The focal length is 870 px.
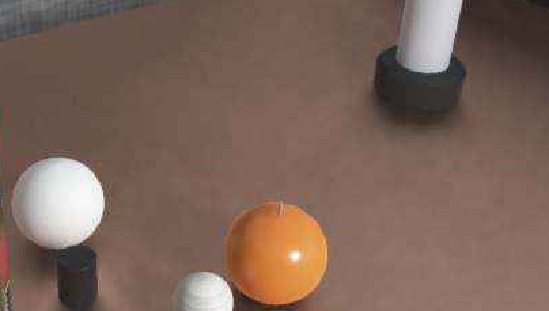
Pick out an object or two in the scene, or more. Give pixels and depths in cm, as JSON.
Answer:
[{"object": "ball", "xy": [203, 302], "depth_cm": 55.1}]

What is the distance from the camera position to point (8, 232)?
25.32 inches

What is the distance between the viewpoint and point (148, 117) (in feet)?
2.651

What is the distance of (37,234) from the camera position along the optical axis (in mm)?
600

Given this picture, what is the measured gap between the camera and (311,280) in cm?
58.2

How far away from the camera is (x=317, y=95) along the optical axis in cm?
87.4
